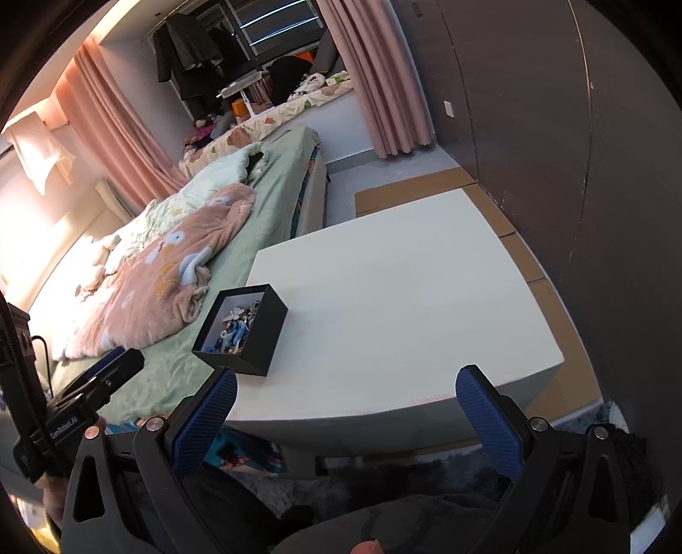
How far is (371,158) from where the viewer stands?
5.661ft

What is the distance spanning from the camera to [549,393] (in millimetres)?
503

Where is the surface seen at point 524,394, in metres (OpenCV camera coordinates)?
(0.213, 0.121, 0.242)

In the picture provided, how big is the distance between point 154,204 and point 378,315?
5.322 feet

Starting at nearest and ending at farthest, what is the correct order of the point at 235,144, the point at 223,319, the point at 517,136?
the point at 223,319 → the point at 517,136 → the point at 235,144

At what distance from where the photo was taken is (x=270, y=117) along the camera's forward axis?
1.464 meters

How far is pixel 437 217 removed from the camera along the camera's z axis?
405 mm

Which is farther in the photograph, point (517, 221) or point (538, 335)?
point (517, 221)

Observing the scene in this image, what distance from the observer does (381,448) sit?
46.2cm

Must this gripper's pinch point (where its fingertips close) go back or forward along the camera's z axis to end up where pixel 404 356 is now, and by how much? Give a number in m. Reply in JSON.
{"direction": "forward", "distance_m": 0.148}

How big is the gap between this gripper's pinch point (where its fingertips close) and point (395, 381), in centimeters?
15.3

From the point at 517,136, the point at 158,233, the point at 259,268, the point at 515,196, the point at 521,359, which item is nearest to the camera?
the point at 521,359

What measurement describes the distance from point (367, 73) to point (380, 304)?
1543 mm

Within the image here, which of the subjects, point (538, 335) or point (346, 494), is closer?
point (538, 335)

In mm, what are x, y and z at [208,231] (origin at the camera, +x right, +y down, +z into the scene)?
(-393, -178, 669)

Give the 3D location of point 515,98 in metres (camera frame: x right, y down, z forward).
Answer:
(0.512, -0.585, 0.495)

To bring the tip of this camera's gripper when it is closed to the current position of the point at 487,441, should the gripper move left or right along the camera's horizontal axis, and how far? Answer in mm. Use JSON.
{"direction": "right", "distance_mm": 49}

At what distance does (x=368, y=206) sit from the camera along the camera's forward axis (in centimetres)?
135.1

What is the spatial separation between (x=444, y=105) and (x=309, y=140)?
0.815m

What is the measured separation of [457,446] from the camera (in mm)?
521

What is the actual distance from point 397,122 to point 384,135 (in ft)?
0.417

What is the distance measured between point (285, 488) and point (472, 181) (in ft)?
5.030

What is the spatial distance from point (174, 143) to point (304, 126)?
4.334 feet

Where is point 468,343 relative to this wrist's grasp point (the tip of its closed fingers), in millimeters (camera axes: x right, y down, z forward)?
(130, 17, 126)

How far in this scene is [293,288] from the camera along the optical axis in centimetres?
42.1

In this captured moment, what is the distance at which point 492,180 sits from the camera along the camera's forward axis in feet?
3.128

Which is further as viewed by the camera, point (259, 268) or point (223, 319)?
point (259, 268)
